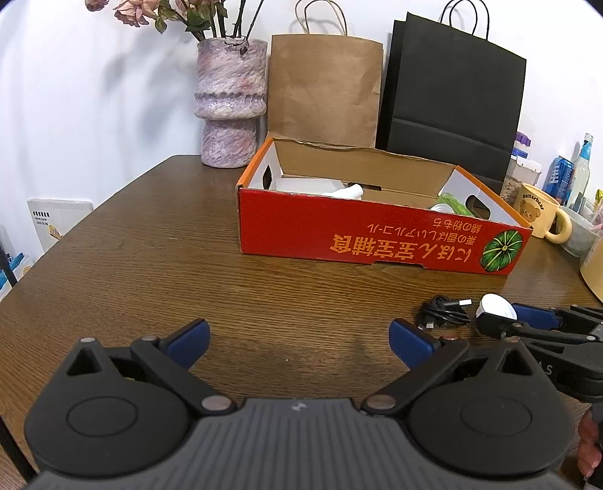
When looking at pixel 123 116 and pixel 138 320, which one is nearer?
pixel 138 320

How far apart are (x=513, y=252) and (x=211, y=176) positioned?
46.2 cm

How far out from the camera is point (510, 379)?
0.186 ft

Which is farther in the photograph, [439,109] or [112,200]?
[439,109]

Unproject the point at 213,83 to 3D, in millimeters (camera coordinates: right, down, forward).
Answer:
(-143, -276, 387)

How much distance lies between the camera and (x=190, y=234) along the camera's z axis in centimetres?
29.9

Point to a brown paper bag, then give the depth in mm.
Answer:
(323, 87), 435 mm

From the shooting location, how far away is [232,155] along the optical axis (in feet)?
1.561

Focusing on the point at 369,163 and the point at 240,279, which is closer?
the point at 240,279

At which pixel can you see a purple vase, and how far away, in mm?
(230,101), 407 mm

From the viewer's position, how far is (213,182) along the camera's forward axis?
1.407 feet

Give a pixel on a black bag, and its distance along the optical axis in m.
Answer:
[452, 87], 0.365 m

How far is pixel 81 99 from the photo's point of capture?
0.502m

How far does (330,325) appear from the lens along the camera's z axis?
0.211m

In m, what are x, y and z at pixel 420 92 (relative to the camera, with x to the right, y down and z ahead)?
(0.199, -0.262, 0.381)

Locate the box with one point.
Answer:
(377,241)

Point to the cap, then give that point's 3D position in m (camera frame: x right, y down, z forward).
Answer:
(495, 306), at (0.172, 0.048, 0.201)

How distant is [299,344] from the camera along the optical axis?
0.193 meters

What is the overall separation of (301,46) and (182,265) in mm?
427

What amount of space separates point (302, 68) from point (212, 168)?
0.248 m

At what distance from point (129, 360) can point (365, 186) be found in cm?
44.6

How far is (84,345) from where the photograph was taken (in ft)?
0.241
